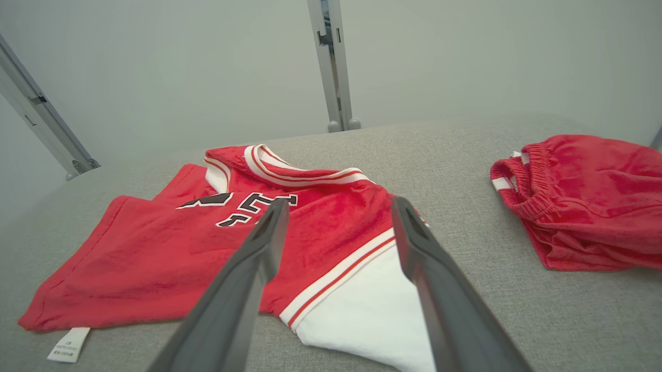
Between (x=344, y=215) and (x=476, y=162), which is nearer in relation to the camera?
(x=344, y=215)

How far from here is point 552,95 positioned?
74.4 cm

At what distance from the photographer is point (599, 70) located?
68.4 cm

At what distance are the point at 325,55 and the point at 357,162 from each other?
50.1cm

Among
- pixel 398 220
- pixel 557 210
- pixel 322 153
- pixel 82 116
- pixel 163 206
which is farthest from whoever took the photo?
pixel 82 116

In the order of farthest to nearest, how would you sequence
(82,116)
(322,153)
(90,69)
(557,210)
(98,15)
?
(82,116)
(90,69)
(98,15)
(322,153)
(557,210)

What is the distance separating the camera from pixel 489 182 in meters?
0.313

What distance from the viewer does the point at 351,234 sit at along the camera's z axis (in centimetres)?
25.7

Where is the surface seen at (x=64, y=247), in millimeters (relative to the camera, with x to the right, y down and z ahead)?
(-374, 86, 343)

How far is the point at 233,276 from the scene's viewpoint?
0.071 metres

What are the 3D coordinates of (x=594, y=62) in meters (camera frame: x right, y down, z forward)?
(0.729, -0.343, 0.675)

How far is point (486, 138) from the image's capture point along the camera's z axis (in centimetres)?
39.7

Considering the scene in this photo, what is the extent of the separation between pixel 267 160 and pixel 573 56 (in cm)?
88.8

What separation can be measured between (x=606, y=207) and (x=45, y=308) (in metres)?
0.559

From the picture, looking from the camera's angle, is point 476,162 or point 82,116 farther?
point 82,116

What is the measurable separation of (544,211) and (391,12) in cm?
66.2

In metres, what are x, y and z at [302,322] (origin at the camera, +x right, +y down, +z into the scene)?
(-0.023, 0.110, 0.207)

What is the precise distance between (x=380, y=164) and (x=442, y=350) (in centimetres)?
32.5

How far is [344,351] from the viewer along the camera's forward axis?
196mm

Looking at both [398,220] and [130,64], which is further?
[130,64]

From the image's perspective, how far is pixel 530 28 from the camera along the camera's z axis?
65.4 centimetres

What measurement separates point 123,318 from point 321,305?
0.195m

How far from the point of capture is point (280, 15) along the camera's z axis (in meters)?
0.690
